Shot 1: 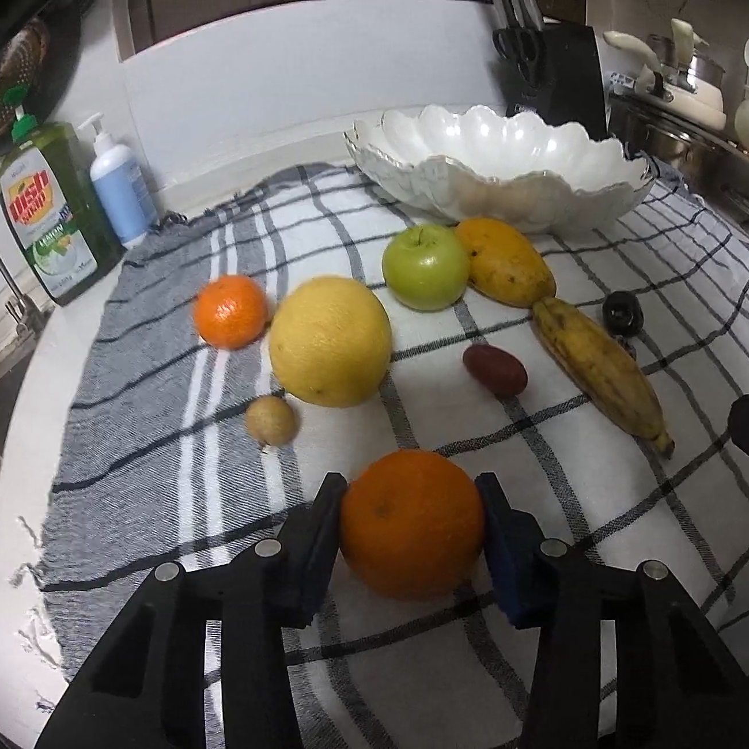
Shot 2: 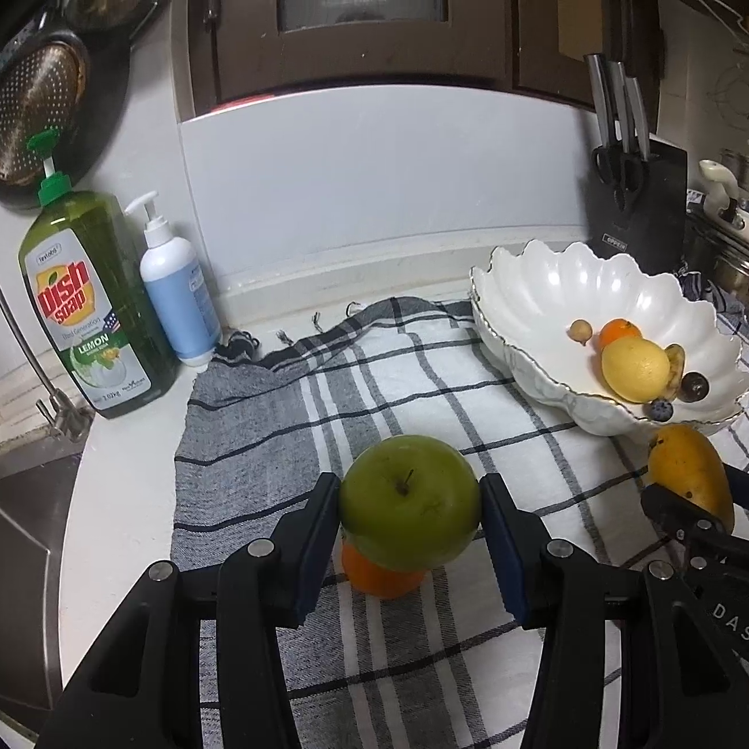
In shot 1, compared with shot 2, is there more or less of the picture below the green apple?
more
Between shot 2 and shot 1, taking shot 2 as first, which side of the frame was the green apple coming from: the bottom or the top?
the bottom
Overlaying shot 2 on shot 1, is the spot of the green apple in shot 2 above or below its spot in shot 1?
below
